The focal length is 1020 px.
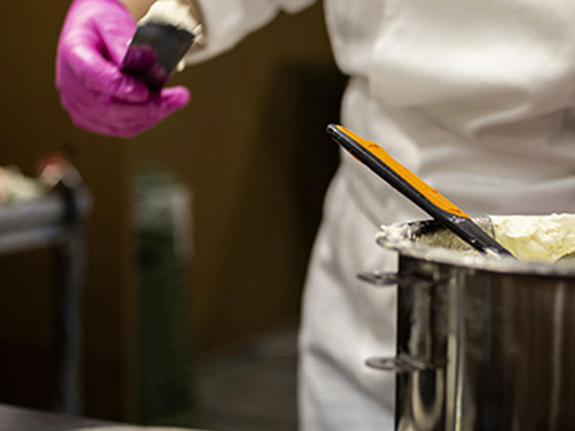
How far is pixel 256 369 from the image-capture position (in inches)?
191

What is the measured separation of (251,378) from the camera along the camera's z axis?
4.71 meters

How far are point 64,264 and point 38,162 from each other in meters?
0.91

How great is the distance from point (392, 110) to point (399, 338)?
0.64 metres

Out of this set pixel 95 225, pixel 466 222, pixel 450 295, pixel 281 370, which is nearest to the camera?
pixel 450 295

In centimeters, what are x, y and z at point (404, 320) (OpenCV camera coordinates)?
(7, 6, 59)

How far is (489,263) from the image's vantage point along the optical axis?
1.66 ft

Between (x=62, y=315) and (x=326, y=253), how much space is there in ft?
6.41

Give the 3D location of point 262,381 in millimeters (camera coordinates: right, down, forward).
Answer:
(-113, 741, 4656)

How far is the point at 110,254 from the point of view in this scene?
386 cm

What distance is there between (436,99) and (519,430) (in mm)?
639

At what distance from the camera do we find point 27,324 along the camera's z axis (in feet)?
13.1

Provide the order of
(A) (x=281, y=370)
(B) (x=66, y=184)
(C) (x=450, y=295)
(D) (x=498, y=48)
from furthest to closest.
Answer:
(A) (x=281, y=370) → (B) (x=66, y=184) → (D) (x=498, y=48) → (C) (x=450, y=295)

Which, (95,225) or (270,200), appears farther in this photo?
(270,200)

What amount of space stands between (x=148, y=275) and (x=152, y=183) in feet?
1.18

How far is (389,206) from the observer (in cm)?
122

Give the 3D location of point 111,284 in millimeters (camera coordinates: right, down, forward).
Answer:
(-659, 257, 3860)

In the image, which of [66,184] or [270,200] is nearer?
[66,184]

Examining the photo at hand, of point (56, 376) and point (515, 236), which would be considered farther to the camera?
point (56, 376)

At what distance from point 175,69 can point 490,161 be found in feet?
1.20

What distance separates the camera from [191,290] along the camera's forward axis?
4609mm

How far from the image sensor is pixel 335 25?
1.27 meters

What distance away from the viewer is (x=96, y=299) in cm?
389
